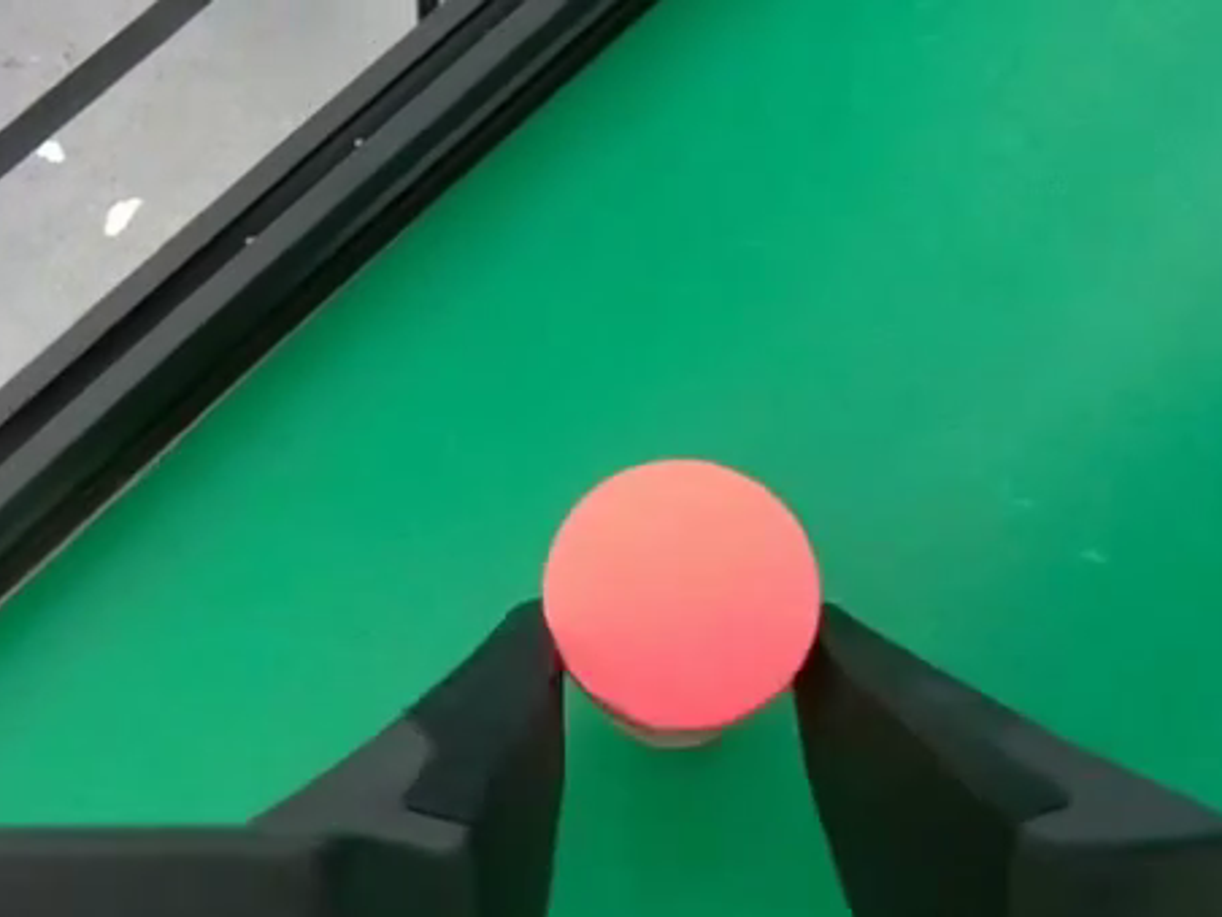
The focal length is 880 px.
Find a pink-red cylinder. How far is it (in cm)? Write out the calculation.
Pixel: (679, 593)
Opposite edges: (544, 604), (820, 604)
Span in the image = 820 - 544 = 276 px
Real span ~ 2.8 cm
Depth = focal length * real span / span in the image = 880 * 2.8 / 276 = 8.9 cm
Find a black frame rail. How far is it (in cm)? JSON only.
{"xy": [136, 355], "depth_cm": 15.7}
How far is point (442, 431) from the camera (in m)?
0.164
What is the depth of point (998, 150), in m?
0.167
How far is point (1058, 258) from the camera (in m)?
0.160
